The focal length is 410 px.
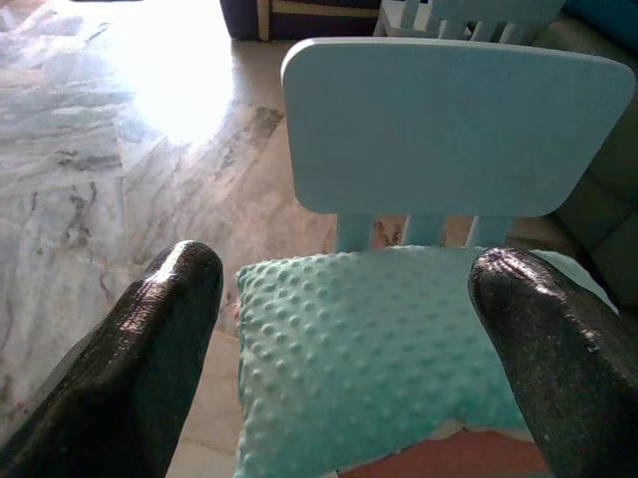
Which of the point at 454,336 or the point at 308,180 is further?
the point at 308,180

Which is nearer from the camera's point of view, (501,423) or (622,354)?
(622,354)

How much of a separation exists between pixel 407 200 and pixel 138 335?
448 mm

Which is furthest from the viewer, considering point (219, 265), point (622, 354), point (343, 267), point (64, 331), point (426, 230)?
point (64, 331)

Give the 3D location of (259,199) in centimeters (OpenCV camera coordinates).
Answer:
(-18.1, -11.2, 116.7)

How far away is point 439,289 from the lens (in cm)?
41.5

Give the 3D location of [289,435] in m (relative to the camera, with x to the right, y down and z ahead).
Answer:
(-0.028, 0.166, 0.339)

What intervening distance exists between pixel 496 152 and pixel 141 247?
2.843 ft

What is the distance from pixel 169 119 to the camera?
138.9 centimetres

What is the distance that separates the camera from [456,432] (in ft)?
1.234

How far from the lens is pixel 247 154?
4.256ft

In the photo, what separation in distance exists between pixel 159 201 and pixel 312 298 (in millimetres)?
857

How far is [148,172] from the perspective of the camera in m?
1.202

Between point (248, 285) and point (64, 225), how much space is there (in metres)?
0.822

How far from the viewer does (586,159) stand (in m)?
0.479

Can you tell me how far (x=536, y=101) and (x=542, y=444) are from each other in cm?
44.1

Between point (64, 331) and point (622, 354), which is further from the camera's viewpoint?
point (64, 331)

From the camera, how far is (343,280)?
0.427 metres

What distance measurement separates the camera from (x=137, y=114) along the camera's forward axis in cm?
139.4

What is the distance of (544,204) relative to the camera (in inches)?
20.24

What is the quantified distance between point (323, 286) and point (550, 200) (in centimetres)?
31.7

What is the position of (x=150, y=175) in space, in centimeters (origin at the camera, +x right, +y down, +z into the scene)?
(-50.9, -18.5, 119.3)

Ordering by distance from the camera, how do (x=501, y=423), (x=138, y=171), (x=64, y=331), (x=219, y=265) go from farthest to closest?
(x=138, y=171) → (x=64, y=331) → (x=501, y=423) → (x=219, y=265)
